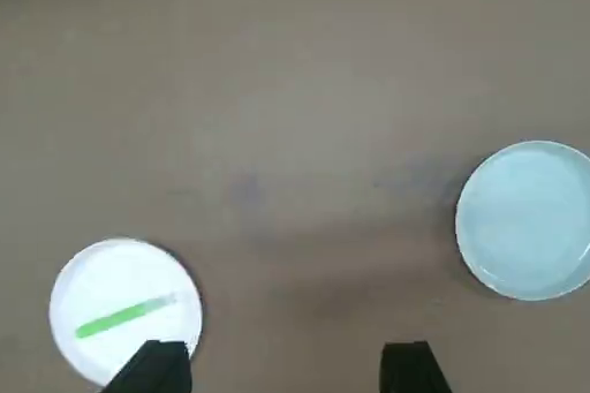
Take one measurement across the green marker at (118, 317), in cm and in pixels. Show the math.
Real size ≈ 13.1 cm
Opposite edges: (76, 333), (173, 297)
Size in the image = √((173 − 76)² + (333 − 297)²) = 103 px
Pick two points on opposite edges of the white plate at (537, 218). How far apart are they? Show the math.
Real size ≈ 18.5 cm
Opposite edges: (536, 141), (536, 300)
Size in the image = 300 − 141 = 159 px
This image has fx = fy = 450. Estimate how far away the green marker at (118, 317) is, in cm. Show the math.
Distance from the camera = focal length × real size ÷ size in the image = 450 × 13.1 ÷ 103 = 57.2 cm
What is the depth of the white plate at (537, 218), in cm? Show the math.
Distance from the camera = focal length × real size ÷ size in the image = 450 × 18.5 ÷ 159 = 52.4 cm
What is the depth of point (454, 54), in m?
0.514
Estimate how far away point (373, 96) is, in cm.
52.0
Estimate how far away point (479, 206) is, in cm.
52.2
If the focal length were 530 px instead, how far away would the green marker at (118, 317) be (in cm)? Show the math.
Distance from the camera = focal length × real size ÷ size in the image = 530 × 13.1 ÷ 103 = 67.4 cm
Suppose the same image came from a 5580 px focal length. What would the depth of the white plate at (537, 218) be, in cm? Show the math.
Distance from the camera = focal length × real size ÷ size in the image = 5580 × 18.5 ÷ 159 = 649.2 cm
